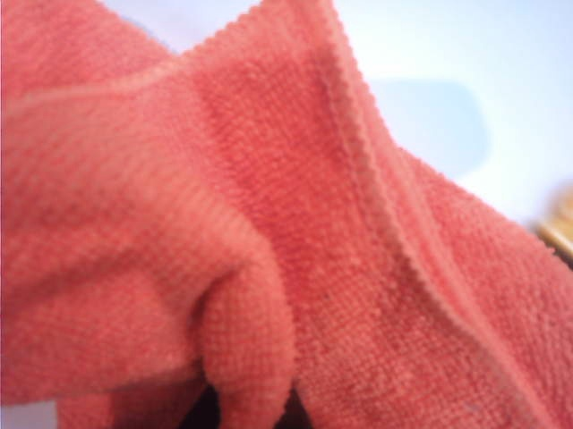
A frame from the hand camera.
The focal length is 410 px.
Input: Let me know whether the spot at (256,270) is farther from the camera than 45 millimetres.
A) Yes
B) No
Output: A
Input: In this picture, how far from the camera is the spot at (219,333)?
A) 87 millimetres
B) 141 millimetres
C) 54 millimetres
D) 230 millimetres
Output: A
Input: How much distance separates the camera from the spot at (337,209)?
A) 94 millimetres
B) 132 millimetres
C) 47 millimetres
D) 66 millimetres
Output: A
Input: The spot at (158,131): more than 60 millimetres from the lens or not?
A) Yes
B) No
Output: A
Input: What's the distance from my viewpoint to the spot at (294,336)?
A) 92 millimetres
B) 48 millimetres
Output: A
